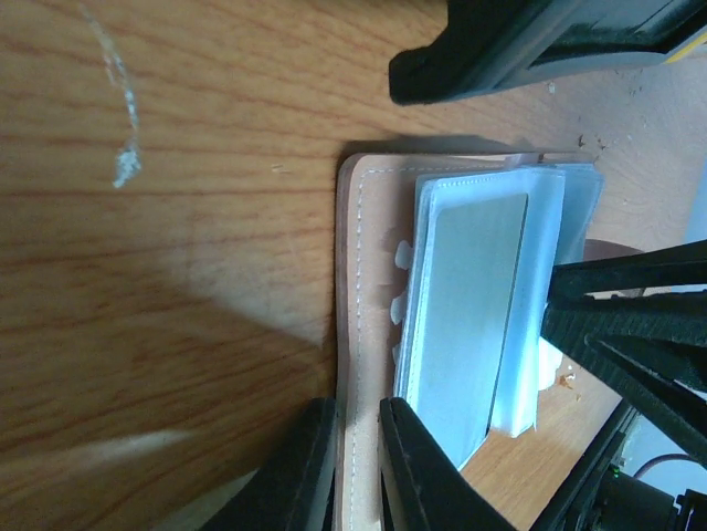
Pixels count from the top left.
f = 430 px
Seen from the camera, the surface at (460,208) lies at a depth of 99 mm.
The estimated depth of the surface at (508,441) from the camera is 209 mm.
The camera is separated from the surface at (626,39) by 93 mm.
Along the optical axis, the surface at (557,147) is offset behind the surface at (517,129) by 30 mm.
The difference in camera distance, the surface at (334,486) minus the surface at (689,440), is -37 mm.
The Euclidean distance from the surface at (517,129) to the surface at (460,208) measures 59 mm.
